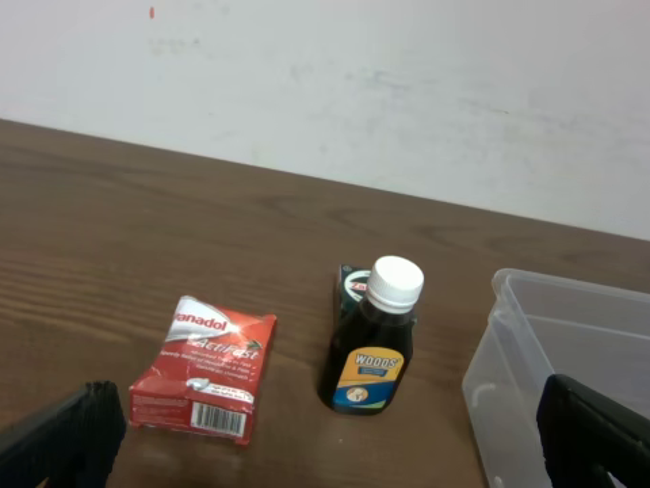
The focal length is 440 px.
**What's the camera depth reading for the white cap? Reply in plain English.**
Somewhere near 24.4 centimeters.

**i need the depth for the red box
Reply in plain English.**
It's about 25.7 centimeters away.

**How wide is the red box from the gripper's point of view? Reply in plain English.**
It's about 6.3 centimeters across.

